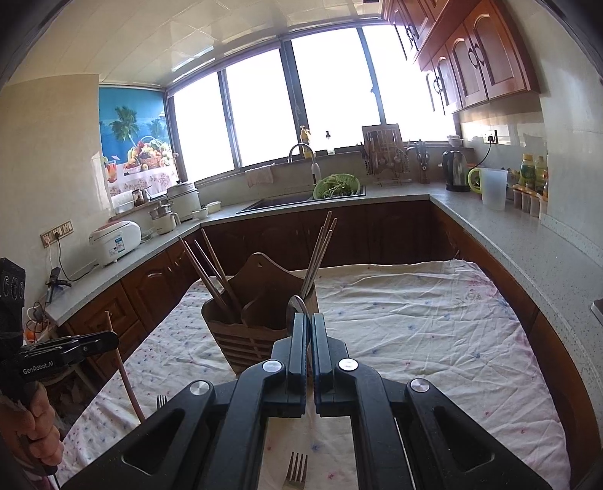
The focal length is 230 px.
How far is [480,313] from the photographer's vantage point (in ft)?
1.072

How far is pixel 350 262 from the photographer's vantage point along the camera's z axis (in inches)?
52.69

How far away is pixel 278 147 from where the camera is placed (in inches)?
75.74

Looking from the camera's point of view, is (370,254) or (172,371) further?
(370,254)

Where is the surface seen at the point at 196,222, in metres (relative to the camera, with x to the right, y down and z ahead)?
(-0.740, -0.168, 1.538)

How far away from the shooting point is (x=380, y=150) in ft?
4.547

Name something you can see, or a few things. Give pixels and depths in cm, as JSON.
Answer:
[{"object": "metal spoon", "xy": [297, 306], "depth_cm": 13.0}]

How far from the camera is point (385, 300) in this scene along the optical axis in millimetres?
447

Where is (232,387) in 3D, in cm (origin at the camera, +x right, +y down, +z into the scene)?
(-2.4, 4.8, 6.7)

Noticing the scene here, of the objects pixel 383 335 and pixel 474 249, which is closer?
pixel 383 335

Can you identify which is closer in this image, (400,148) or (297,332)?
(297,332)

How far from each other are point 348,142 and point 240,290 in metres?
1.727

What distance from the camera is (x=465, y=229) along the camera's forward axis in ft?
2.111

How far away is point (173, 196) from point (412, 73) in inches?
86.36

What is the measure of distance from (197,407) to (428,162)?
64.74 inches

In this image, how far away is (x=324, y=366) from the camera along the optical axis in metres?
0.077

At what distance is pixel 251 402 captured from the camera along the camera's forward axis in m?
0.057

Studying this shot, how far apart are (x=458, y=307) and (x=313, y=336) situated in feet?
1.323
